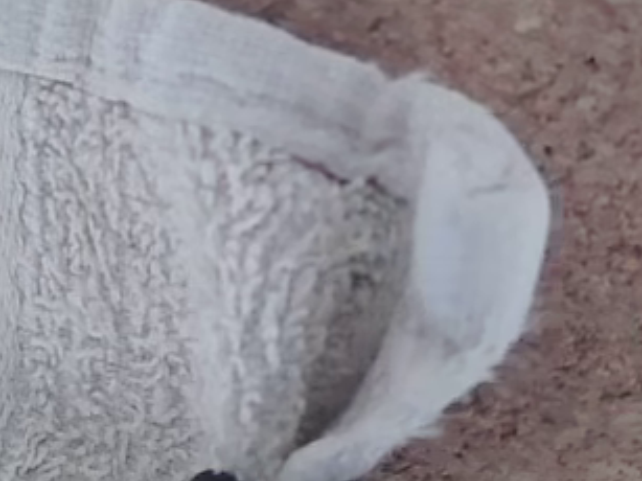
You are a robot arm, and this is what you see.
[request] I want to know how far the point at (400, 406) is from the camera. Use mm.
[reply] ~100 mm
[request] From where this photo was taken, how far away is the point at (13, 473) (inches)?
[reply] ~4.7 in
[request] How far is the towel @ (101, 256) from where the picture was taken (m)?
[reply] ~0.110 m
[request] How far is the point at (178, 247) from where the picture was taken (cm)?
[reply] ~10.6 cm
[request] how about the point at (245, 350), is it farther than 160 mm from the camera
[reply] no
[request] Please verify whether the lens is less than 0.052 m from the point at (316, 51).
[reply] no
